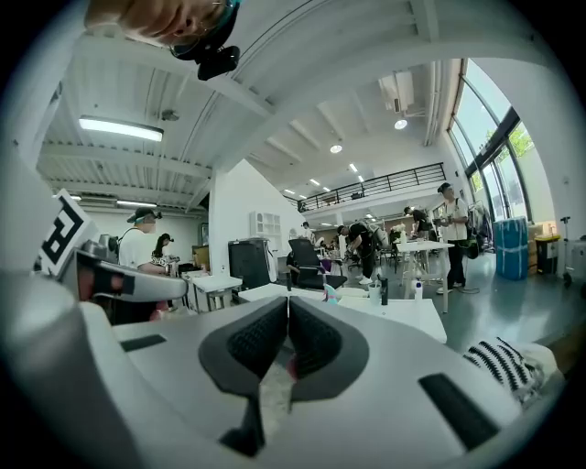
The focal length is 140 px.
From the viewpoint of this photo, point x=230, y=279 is 167.1 cm away.
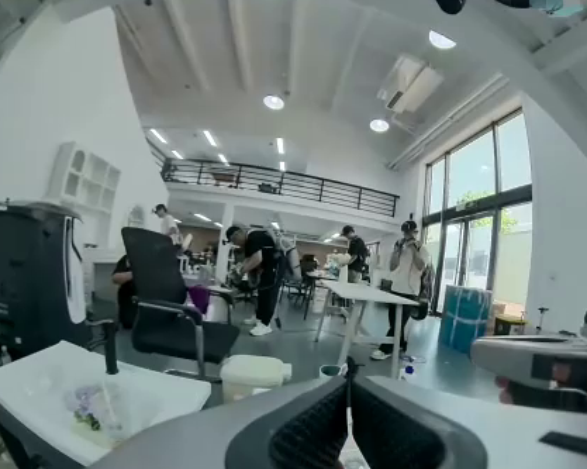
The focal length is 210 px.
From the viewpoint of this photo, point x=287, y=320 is 302.7 cm away.
